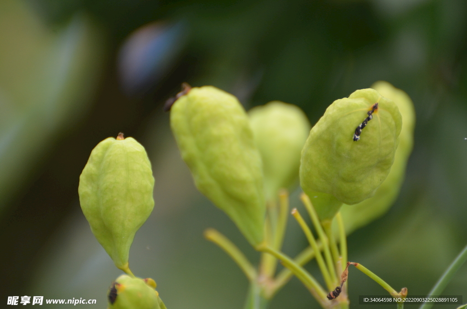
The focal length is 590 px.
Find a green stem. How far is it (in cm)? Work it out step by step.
Pixel: (321, 235)
Endpoints: (304, 193), (337, 282)
Span in pixels = sqrt((337 - 304)^2 + (282 - 193)^2) = 95 px
Real span: about 1.6 cm
Depth = focal length * real span / span in pixels = 590 * 1.6 / 95 = 9.9 cm
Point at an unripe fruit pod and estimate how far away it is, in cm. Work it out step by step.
Pixel: (222, 156)
Endpoints: (193, 89), (260, 241)
Span in pixels = sqrt((260 - 193)^2 + (241 - 89)^2) = 166 px
Real span: about 2.6 cm
Depth = focal length * real span / span in pixels = 590 * 2.6 / 166 = 9.2 cm
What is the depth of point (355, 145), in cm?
7.9
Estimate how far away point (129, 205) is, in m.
0.086
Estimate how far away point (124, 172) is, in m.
0.085
